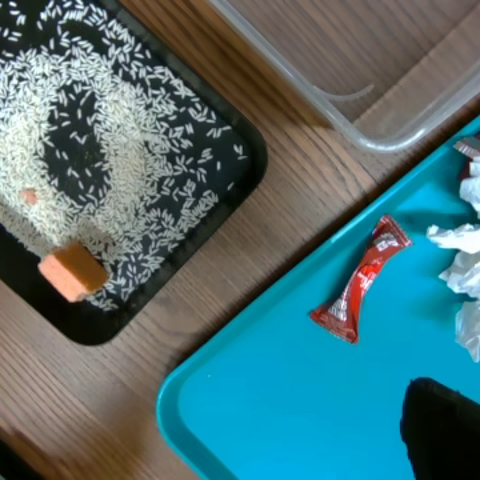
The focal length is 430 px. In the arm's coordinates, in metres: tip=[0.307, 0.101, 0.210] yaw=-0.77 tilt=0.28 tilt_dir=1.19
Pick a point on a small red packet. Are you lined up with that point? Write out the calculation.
Small red packet: at (338, 315)
Going straight down, the gripper lands at: (230, 228)
Offset right in the image ≈ 0.074 m
Offset up in the image ≈ -0.052 m
Image right, in the arm's axes = (cos(yaw), sin(yaw)) = (cos(-0.77), sin(-0.77)) = (0.718, -0.696)
Image up, in the arm's axes = (-sin(yaw), cos(yaw)) = (0.696, 0.718)
Move = offset right × image right + offset up × image up = 0.074 × (0.718, -0.696) + (-0.052) × (0.696, 0.718) = (0.017, -0.089) m
Goal = tip + move = (0.307, 0.101) + (0.017, -0.089) = (0.324, 0.012) m
Distance to move = √(0.017² + (-0.089)²) = 0.091 m
Lined up (within 0.02 m)? 0.091 ≥ 0.02, so no
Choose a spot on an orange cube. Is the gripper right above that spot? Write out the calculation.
Orange cube: at (71, 268)
Going straight down, the gripper lands at: (230, 228)
Offset right in the image ≈ -0.104 m
Offset up in the image ≈ -0.024 m
Image right, in the arm's axes = (cos(yaw), sin(yaw)) = (cos(-0.77), sin(-0.77)) = (0.718, -0.696)
Image up, in the arm's axes = (-sin(yaw), cos(yaw)) = (0.696, 0.718)
Move = offset right × image right + offset up × image up = -0.104 × (0.718, -0.696) + (-0.024) × (0.696, 0.718) = (-0.091, 0.055) m
Goal = tip + move = (0.307, 0.101) + (-0.091, 0.055) = (0.216, 0.156) m
Distance to move = √((-0.091)² + 0.055²) = 0.106 m
Lined up (within 0.02 m)? 0.106 ≥ 0.02, so no
